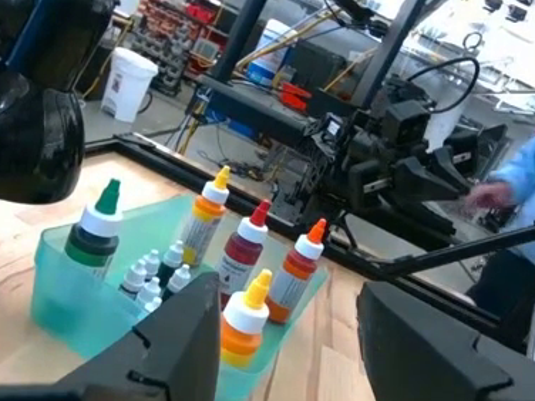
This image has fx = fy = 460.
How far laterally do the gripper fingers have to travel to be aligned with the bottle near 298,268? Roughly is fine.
34 mm right.
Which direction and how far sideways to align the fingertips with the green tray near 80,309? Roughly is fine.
135 mm left.
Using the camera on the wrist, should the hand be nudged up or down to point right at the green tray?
Down.
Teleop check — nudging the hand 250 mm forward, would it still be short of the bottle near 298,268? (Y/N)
Y.
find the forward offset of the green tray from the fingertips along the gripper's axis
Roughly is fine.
191 mm.
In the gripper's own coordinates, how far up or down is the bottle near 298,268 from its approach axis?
154 mm down.
